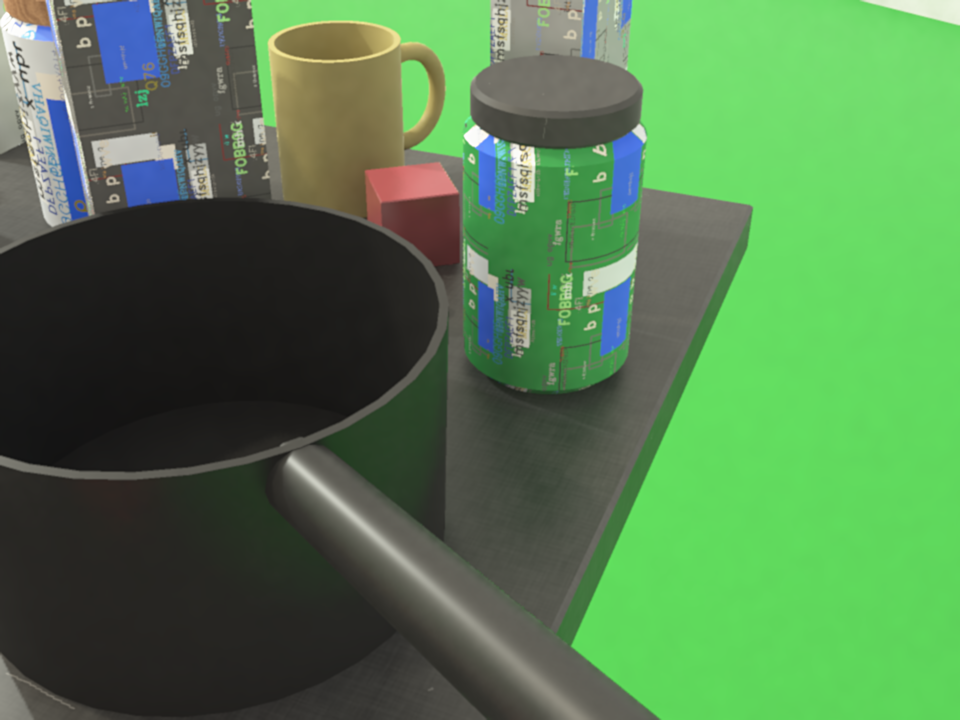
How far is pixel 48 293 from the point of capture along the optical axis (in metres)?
0.42

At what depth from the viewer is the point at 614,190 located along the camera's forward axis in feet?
1.46

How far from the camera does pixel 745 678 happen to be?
1.39 metres

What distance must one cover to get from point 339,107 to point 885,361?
5.211ft

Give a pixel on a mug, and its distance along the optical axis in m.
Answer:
[344,108], 0.602 m

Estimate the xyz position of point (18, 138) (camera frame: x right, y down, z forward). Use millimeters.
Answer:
(-289, -139, 720)

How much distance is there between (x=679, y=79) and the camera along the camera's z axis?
10.386ft

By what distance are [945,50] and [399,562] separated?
3.55 metres

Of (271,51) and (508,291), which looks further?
(271,51)

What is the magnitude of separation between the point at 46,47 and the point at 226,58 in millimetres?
177

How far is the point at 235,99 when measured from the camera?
428mm

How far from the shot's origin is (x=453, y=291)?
0.57 meters

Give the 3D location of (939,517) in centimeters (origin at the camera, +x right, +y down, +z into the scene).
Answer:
(65.6, 22.5, 164.3)

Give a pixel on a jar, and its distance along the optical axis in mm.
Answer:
[551,220], 444 mm

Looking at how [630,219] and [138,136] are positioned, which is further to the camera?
[630,219]

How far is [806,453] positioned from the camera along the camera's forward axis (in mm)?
1766

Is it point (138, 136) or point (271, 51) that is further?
point (271, 51)

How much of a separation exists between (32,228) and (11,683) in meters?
0.33

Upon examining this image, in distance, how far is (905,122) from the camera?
290.6 centimetres
